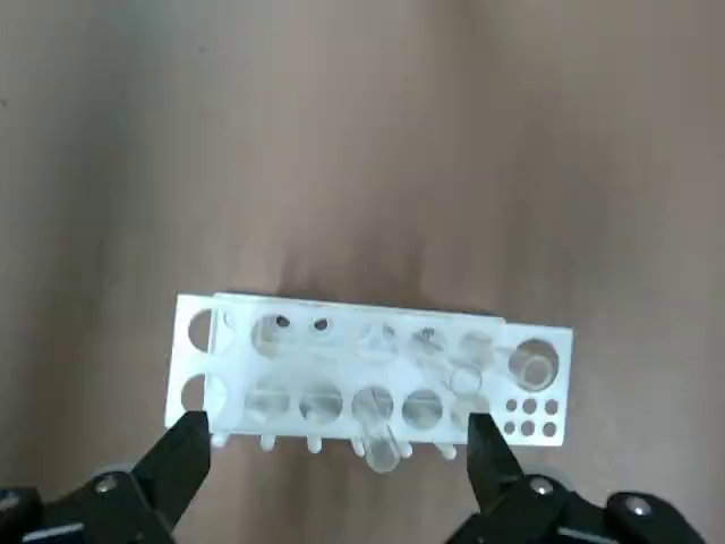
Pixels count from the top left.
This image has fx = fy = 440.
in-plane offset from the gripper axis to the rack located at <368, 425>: right 0.9 cm, down 4.0 cm
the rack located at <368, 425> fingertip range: 9.0 cm
